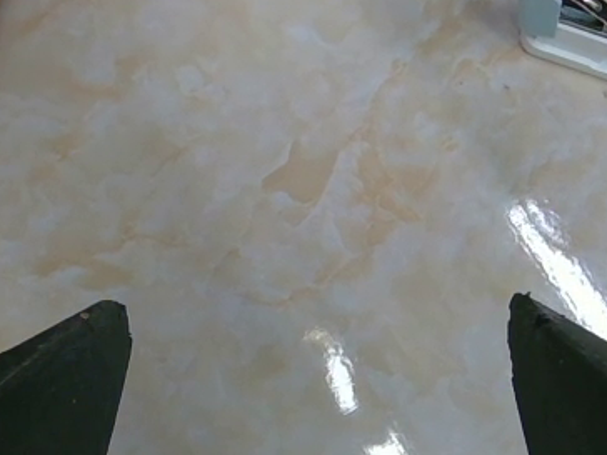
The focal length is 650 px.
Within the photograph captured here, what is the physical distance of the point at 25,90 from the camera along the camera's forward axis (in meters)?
0.345

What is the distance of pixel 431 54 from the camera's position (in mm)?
351

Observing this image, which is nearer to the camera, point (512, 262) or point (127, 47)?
point (512, 262)

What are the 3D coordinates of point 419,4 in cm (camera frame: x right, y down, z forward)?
(6.4, -12.3, 35.7)

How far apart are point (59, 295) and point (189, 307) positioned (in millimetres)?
65

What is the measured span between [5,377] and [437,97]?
0.289 m

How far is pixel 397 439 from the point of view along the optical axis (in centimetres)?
31.0

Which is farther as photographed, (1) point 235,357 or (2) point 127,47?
(2) point 127,47

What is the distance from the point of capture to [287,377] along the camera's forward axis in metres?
0.316

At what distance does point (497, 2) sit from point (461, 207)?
11.9 centimetres

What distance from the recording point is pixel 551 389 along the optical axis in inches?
4.65

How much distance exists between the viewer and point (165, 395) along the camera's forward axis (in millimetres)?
314

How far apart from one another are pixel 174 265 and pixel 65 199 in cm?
6.6

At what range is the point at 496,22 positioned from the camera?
0.355 m

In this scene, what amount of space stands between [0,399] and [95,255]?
0.799ft

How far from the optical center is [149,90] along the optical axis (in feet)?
1.134

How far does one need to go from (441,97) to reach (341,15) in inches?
2.78

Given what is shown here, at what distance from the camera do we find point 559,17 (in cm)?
32.1

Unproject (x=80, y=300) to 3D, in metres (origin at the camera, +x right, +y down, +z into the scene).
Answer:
(-0.110, 0.036, 0.323)

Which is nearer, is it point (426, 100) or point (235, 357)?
point (235, 357)

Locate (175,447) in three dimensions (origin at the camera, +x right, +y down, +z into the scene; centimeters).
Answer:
(-6.1, 10.5, 30.9)
